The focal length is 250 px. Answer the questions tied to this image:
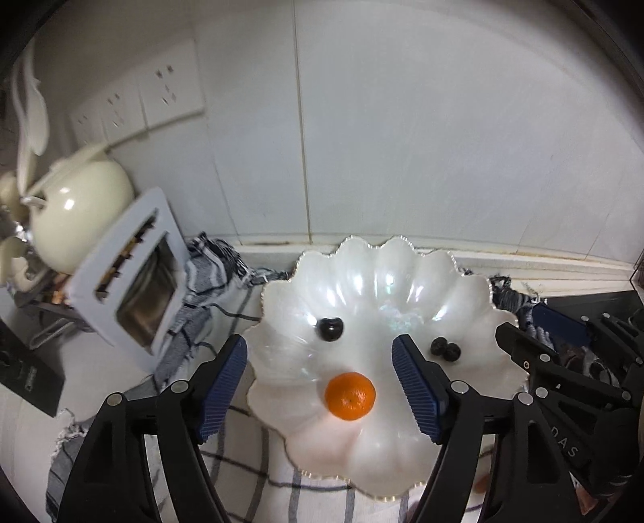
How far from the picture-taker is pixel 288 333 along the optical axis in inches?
10.03

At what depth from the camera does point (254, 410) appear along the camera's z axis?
165 mm

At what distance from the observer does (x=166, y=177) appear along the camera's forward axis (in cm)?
27.0

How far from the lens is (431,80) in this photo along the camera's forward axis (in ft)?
0.57

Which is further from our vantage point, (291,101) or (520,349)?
(291,101)

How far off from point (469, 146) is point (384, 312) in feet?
0.75

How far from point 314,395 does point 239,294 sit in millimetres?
179

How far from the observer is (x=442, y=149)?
22.8 centimetres

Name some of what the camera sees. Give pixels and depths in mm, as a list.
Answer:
- checked cloth (250, 455): 190 mm
- scalloped white bowl (463, 282): 270 mm

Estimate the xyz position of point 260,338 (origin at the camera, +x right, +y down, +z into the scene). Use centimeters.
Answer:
(-5.5, 6.2, 22.5)

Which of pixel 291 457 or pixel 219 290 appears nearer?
pixel 291 457

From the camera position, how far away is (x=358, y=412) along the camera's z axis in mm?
195

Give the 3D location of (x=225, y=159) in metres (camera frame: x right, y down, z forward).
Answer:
(-0.111, -0.135, 0.257)

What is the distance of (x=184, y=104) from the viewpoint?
0.657 ft

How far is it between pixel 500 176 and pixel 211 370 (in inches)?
13.81

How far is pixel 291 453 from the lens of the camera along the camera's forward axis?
144 millimetres

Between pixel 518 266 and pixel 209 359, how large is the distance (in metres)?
0.48

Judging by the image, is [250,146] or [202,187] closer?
[250,146]
